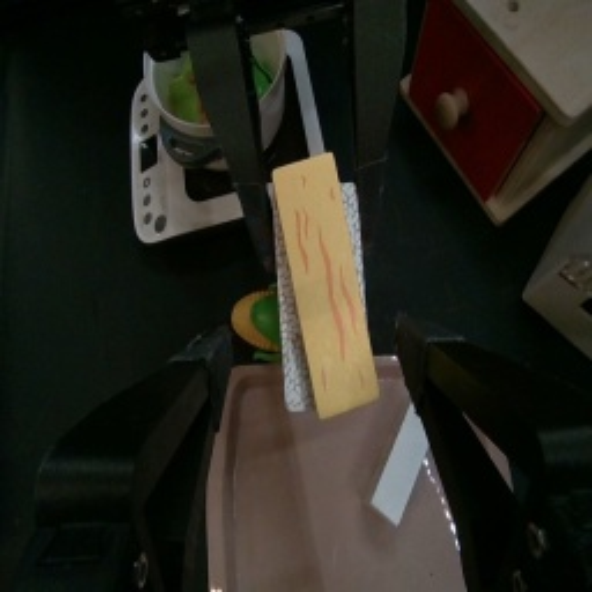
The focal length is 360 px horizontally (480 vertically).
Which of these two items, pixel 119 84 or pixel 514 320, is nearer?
pixel 514 320

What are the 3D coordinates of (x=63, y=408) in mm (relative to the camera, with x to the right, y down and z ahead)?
(-183, 67, 281)

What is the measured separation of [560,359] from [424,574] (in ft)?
0.520

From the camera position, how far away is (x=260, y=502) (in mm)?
261

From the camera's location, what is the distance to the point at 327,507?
257 mm

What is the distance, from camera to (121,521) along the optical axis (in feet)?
0.230

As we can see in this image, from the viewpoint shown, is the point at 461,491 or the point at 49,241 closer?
the point at 461,491

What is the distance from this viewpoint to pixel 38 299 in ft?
1.015

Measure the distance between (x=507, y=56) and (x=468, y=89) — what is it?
0.038m

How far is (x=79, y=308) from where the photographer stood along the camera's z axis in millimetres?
305

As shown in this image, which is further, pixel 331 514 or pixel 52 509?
pixel 331 514

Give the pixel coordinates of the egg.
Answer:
(322, 290)

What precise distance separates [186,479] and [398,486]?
0.173 metres

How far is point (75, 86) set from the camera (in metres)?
0.382

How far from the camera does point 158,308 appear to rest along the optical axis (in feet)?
0.991

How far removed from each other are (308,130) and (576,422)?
287 millimetres

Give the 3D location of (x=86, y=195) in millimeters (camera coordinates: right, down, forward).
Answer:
(-199, -70, 339)

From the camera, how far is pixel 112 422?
83mm
